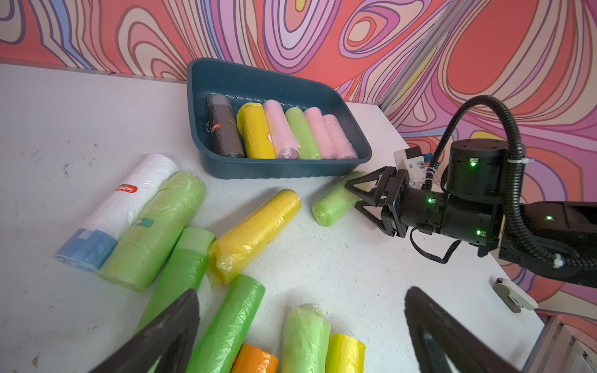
Distance (the teal storage box at x=274, y=171, the spot at x=140, y=204)	18.6cm
Distance (the spot at x=347, y=175, the spot at x=98, y=63)	52.8cm
Distance (the spot at x=217, y=60, the spot at x=203, y=123)	12.5cm
Distance (the spot at x=75, y=147, the spot at x=229, y=310)	30.5cm
the teal storage box at x=274, y=171 or the spot at x=347, y=175 farther away	The spot at x=347, y=175
the spot at x=203, y=123 observed depth	39.6cm
d_depth(the spot at x=217, y=60, the spot at x=229, y=310)	18.1cm
